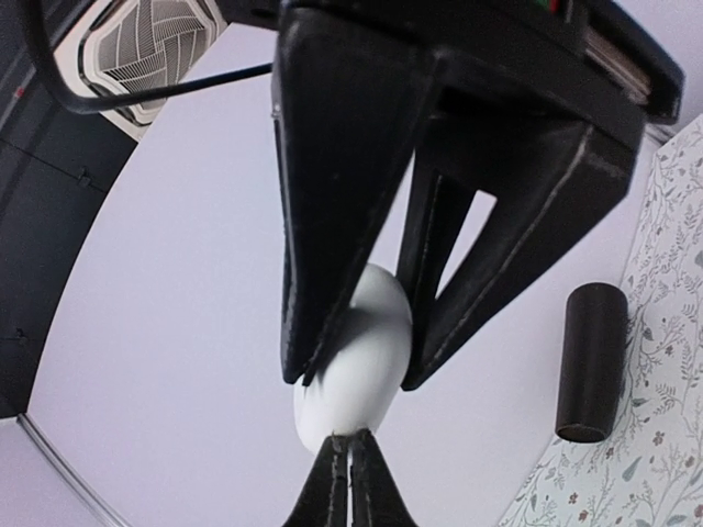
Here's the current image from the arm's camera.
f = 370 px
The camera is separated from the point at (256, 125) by 0.660 meters.
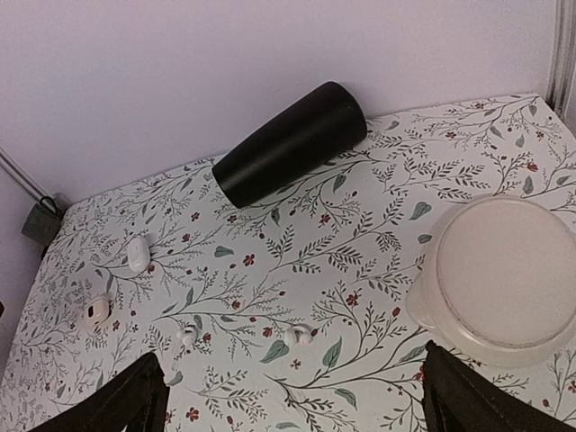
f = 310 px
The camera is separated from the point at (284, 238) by 0.382 meters.
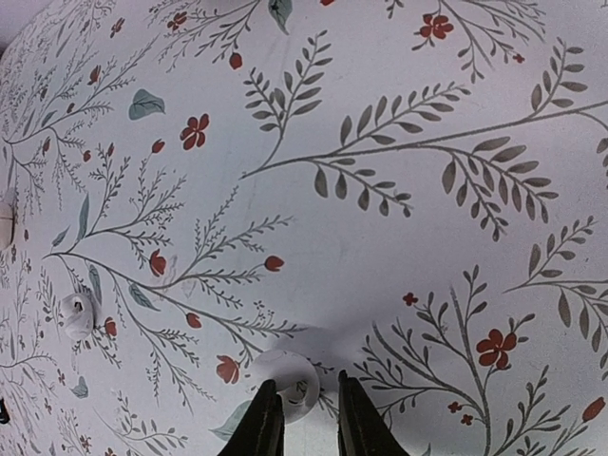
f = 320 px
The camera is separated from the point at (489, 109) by 0.090 meters.
